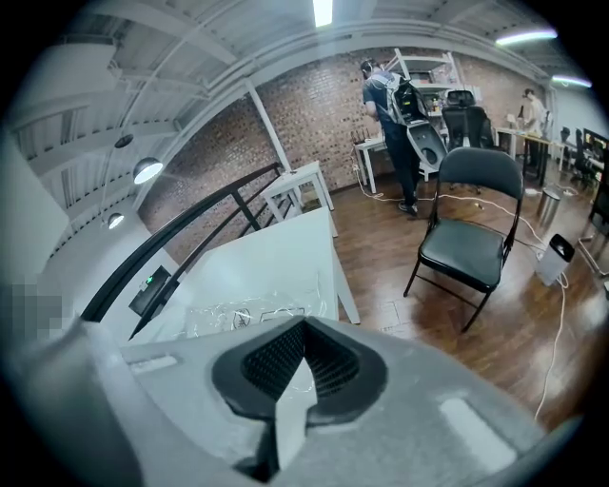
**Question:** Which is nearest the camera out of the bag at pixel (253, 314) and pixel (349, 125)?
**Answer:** I'd say the bag at pixel (253, 314).

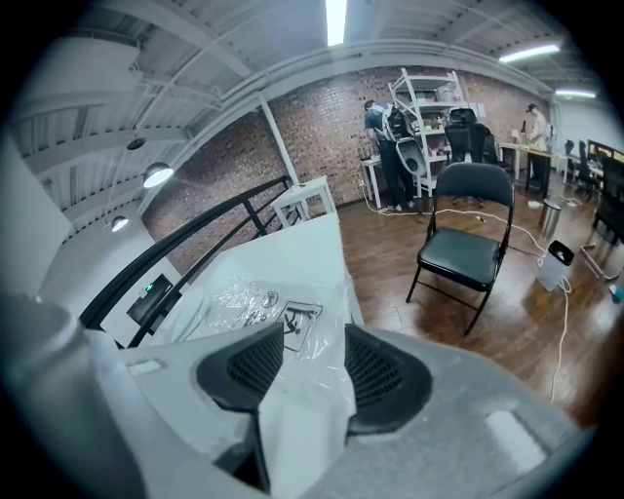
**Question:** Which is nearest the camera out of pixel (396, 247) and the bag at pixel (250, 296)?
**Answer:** I'd say the bag at pixel (250, 296).

